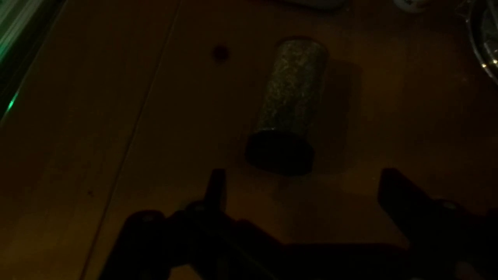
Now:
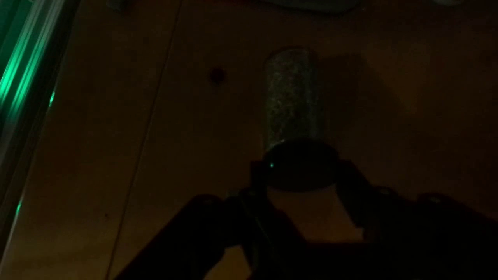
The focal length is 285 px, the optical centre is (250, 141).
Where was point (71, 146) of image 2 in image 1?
[53, 115]
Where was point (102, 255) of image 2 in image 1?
[79, 243]
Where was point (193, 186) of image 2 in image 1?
[196, 159]
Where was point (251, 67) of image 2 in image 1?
[253, 47]
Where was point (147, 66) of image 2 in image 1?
[148, 40]
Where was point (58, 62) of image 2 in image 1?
[47, 29]
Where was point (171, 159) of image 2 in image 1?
[172, 130]
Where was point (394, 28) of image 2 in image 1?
[373, 26]
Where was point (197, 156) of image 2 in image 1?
[200, 127]
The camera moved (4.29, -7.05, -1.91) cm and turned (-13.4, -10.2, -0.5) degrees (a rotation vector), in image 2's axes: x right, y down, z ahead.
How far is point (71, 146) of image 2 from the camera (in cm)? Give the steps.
Same point in image 1: (53, 115)
Lens distortion: small
Corrected for the turn = (53, 115) rotated by (13.4, 10.2, 0.5) degrees = (114, 50)
Disparity in y = 50 - 146 = -96 px
Pixels from centre = 50 - 141 = -91 px
Depth = (focal length * move down - pixels from centre * move ahead) / disparity = (285 * (-7.05) - (-91) * (-1.91)) / (-96) = (-2009.25 - 173.81) / (-96) = -2183.06 / (-96) = 22.7 cm
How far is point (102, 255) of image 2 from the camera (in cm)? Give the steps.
Same point in image 1: (79, 243)
Lens distortion: small
Corrected for the turn = (79, 243) rotated by (13.4, 10.2, 0.5) degrees = (148, 166)
Disparity in y = 166 - 255 = -89 px
Pixels from centre = 166 - 141 = 25 px
Depth = (focal length * move down - pixels from centre * move ahead) / disparity = (285 * (-7.05) - 25 * (-1.91)) / (-89) = (-2009.25 - (-47.75)) / (-89) = -1961.5 / (-89) = 22.0 cm
